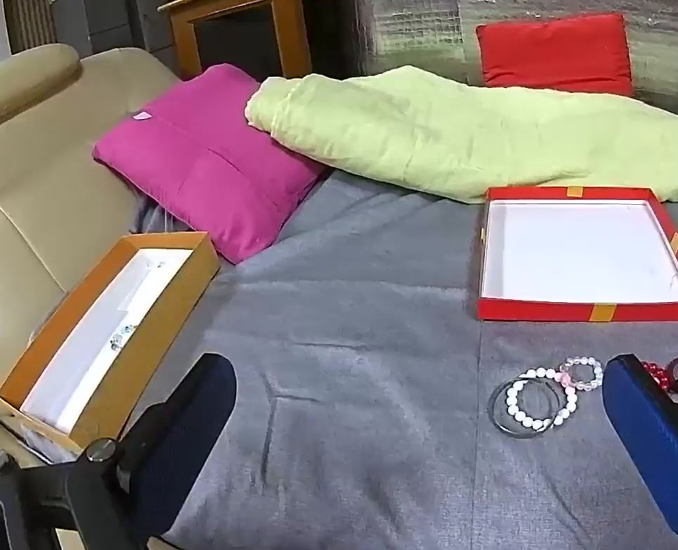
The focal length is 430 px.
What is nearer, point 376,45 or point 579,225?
point 579,225

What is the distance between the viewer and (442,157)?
2.075 ft

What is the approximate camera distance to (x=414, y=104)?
775 mm

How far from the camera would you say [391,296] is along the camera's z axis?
0.518 m

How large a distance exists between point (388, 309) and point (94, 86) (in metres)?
0.862

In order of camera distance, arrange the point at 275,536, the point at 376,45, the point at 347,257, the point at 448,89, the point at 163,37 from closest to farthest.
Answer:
the point at 275,536
the point at 347,257
the point at 448,89
the point at 376,45
the point at 163,37

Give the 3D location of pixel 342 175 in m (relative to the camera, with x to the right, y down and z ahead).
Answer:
(0.004, -0.175, 0.753)

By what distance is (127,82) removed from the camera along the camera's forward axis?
36.39 inches

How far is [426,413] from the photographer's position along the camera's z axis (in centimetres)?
37.9

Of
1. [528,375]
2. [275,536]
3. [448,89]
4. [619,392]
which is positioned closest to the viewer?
[619,392]

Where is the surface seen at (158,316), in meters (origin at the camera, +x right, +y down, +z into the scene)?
(-0.232, 0.056, 0.518)

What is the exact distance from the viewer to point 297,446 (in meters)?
0.387

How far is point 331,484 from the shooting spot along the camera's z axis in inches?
13.79

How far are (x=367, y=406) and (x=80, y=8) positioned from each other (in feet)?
14.366

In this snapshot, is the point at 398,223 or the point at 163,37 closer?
the point at 398,223

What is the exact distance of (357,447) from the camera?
14.65 inches

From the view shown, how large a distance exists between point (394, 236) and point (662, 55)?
964 mm

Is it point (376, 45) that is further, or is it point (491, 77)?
point (376, 45)

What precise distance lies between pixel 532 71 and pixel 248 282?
88.0 cm

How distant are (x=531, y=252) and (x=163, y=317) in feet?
1.583

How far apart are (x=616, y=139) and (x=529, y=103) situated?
0.740ft

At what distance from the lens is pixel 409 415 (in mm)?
383

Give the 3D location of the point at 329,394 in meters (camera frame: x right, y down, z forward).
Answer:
(-0.012, 0.119, 0.422)
